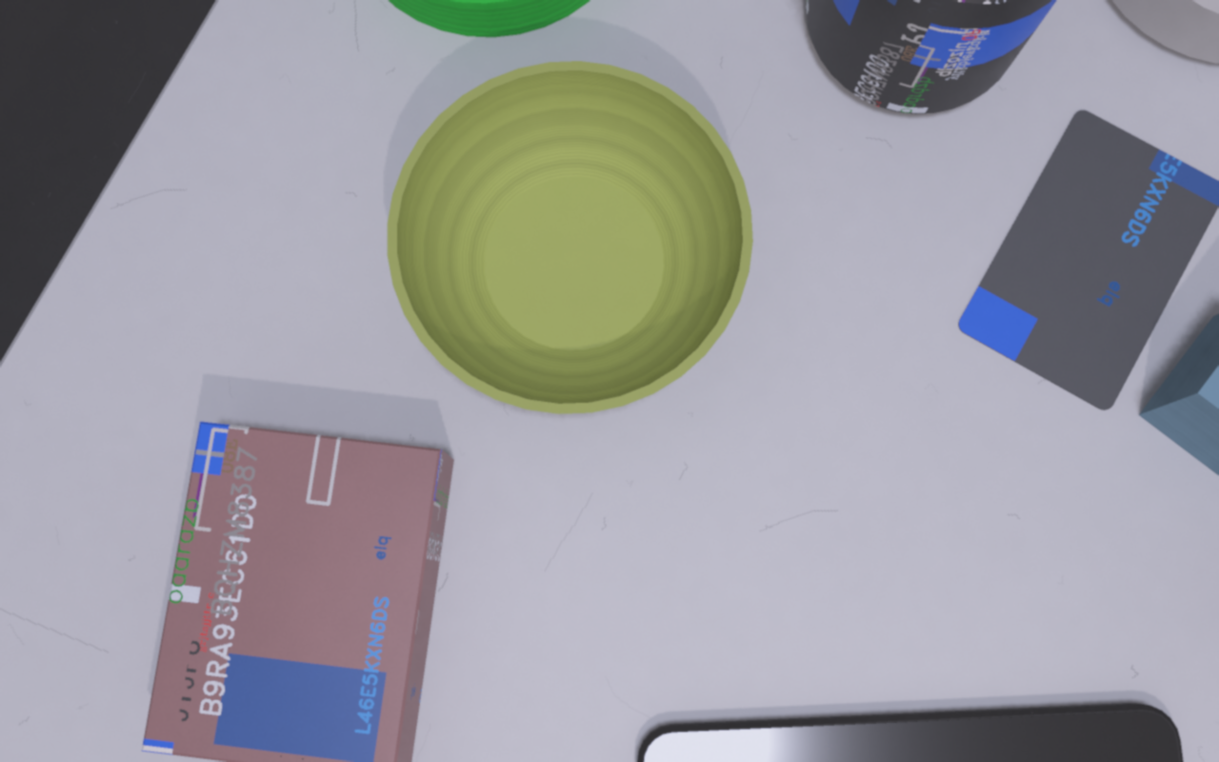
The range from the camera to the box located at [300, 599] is 35.2 centimeters.
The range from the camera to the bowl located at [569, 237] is 39.6 centimeters.
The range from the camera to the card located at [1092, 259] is 39.5 centimeters.
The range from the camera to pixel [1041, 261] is 39.5 centimeters.
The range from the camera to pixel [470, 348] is 37.6 centimeters.
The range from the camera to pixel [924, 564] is 38.0 centimeters.
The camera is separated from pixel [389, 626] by 35.1 centimeters.
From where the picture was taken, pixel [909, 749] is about 36.2 centimeters away.
